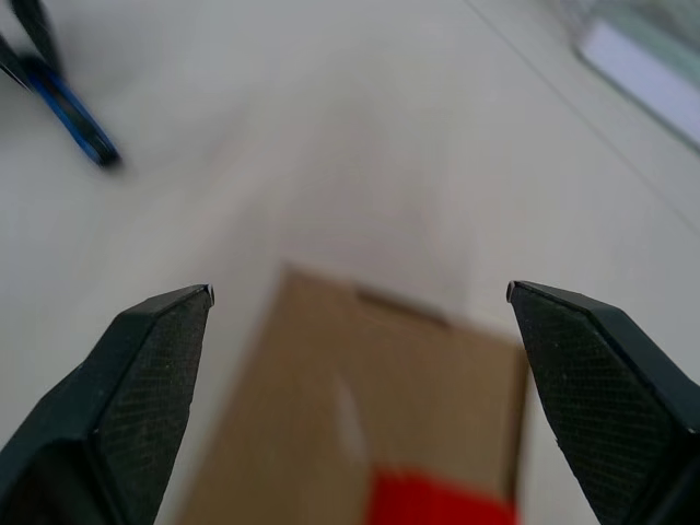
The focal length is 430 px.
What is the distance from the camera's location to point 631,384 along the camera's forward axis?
0.061m

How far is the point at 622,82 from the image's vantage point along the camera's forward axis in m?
0.319

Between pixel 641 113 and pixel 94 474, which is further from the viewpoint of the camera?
pixel 641 113

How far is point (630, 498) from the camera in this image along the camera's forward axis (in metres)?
0.062

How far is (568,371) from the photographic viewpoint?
7.7cm

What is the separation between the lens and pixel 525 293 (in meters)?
0.096

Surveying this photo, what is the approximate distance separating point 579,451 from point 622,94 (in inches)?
13.27

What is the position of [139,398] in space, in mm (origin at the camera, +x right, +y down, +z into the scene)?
(-30, 20, 64)

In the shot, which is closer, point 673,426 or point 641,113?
point 673,426

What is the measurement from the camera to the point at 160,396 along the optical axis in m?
0.071

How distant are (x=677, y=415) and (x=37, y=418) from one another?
8.5cm

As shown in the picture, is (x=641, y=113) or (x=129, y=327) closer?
(x=129, y=327)

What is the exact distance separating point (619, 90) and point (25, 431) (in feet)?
1.297

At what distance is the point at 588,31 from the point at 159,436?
16.81 inches

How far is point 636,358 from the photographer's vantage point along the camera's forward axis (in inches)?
2.48

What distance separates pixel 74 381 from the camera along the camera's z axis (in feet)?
0.200

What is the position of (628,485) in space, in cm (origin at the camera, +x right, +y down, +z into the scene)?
(4.2, 3.3, 6.2)

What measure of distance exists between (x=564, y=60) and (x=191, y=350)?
36.4 cm

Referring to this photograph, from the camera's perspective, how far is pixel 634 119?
0.999 ft

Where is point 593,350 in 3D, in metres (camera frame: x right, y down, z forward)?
(0.041, 0.014, 0.069)
